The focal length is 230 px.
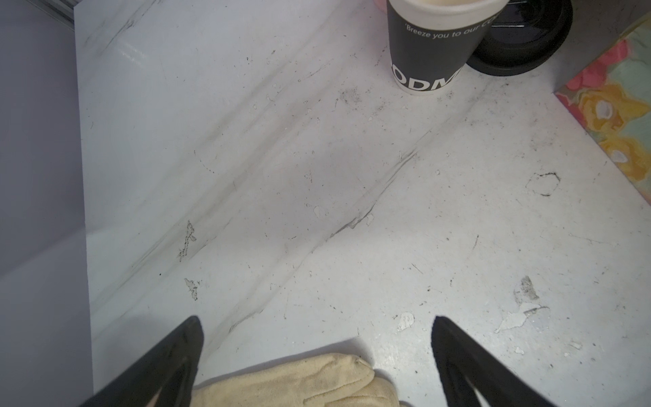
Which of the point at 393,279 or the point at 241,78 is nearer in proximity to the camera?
the point at 393,279

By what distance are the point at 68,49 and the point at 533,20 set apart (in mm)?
660

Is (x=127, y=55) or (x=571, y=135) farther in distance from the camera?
(x=127, y=55)

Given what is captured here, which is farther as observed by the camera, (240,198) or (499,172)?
(240,198)

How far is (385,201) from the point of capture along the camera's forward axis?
0.752ft

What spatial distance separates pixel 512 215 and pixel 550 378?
12.3 centimetres

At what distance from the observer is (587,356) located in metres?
0.179

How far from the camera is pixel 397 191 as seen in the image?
22.7 centimetres

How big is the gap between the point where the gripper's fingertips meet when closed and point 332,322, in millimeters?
152

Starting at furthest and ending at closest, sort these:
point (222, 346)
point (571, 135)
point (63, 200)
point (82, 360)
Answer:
point (63, 200), point (82, 360), point (222, 346), point (571, 135)

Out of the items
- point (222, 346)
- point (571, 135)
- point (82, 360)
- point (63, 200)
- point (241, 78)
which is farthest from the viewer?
point (63, 200)

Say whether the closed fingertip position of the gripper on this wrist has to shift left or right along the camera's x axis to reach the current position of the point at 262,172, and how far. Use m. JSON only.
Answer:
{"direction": "left", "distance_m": 0.066}

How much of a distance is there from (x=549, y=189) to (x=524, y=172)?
0.074ft

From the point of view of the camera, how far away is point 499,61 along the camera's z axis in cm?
20.6

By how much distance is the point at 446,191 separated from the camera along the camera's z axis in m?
0.216

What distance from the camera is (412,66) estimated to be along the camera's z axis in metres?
0.186

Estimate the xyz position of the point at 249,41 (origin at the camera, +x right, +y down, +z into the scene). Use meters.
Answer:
(-0.089, -0.187, 0.290)

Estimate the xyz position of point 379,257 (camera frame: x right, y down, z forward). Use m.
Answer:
(0.059, 0.053, 0.226)

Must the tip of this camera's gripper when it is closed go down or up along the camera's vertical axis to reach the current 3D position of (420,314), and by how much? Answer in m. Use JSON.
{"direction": "down", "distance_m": 0.048}

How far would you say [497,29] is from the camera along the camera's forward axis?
203 millimetres

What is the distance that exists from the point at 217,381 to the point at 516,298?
0.311 m

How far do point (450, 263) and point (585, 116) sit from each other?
0.508 ft

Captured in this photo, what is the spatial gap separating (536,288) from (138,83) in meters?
0.519

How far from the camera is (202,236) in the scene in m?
0.281

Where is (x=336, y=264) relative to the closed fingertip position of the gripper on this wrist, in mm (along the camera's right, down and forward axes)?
(18, 11, 142)

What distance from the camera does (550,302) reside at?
7.39 inches

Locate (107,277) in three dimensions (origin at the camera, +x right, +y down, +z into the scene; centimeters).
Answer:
(-29.2, 9.9, 31.4)
